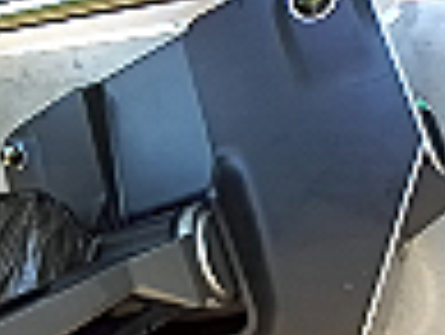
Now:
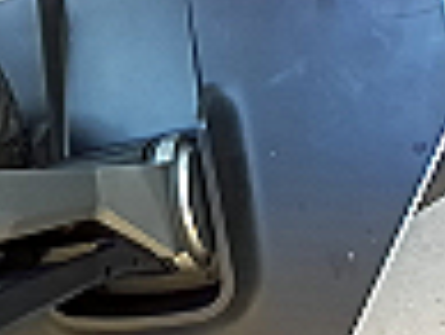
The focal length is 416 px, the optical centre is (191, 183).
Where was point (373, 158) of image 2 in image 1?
[354, 204]
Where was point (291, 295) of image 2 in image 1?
[304, 320]
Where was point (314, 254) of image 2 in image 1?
[317, 286]
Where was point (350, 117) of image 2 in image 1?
[332, 171]
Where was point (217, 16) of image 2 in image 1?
[217, 99]
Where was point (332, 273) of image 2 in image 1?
[334, 300]
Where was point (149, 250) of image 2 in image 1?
[179, 304]
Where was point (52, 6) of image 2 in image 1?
[95, 98]
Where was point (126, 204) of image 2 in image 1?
[156, 277]
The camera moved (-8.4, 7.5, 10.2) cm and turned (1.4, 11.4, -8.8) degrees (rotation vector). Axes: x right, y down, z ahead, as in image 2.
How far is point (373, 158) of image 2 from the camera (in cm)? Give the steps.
Match in image 1: (354, 204)
Lens distortion: small
With the camera's turn undone = (354, 204) rotated by (-1.4, -11.4, 8.8) degrees = (259, 230)
Parallax in x = 259 - 373 = -114 px
Pixels from centre = 259 - 191 = 68 px
Depth = (focal length * move right - pixels from centre * move ahead) / parallax = (416 * (-8.4) - 68 * 10.2) / (-114) = (-3494.4 - 693.6) / (-114) = -4188 / (-114) = 36.7 cm
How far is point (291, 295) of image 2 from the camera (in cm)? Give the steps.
Match in image 1: (304, 320)
Lens distortion: small
With the camera's turn undone = (304, 320) rotated by (-1.4, -11.4, 8.8) degrees = (197, 336)
Parallax in x = 197 - 291 = -94 px
Pixels from centre = 197 - 191 = 6 px
Depth = (focal length * move right - pixels from centre * move ahead) / parallax = (416 * (-8.4) - 6 * 10.2) / (-94) = (-3494.4 - 61.2) / (-94) = -3555.6 / (-94) = 37.8 cm
